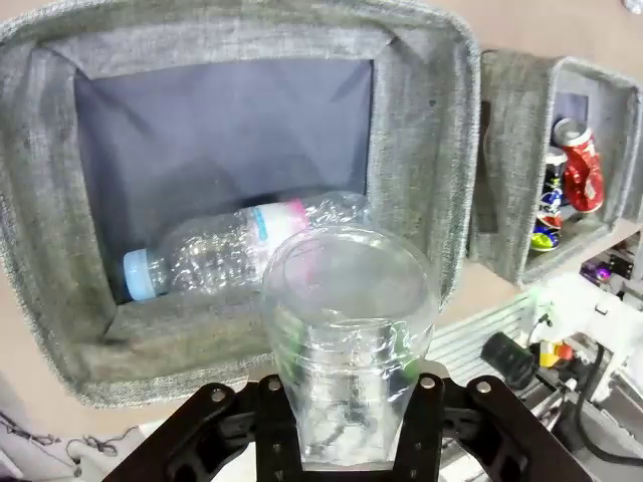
Operator: How much distance lies between the bottle located at (242, 252) and the spot at (17, 260), point to point?
Robot: My estimate is 0.133 m.
Operator: The spot at (485, 20) — depth?
Robot: About 0.274 m.
Operator: Depth to the bottle located at (242, 252), please.
Robot: The camera is 0.212 m from the bottle located at (242, 252).
Operator: Give me the depth of the cup located at (346, 331).
Robot: I'd estimate 0.093 m.
Operator: When you look at this photo, can you tell me which of the two, the spot at (17, 260) or the spot at (382, 217), is positioned farther away from the camera that took it?
Robot: It's the spot at (382, 217).
Operator: Quick one: depth of the spot at (534, 163)?
Robot: Close to 0.249 m.
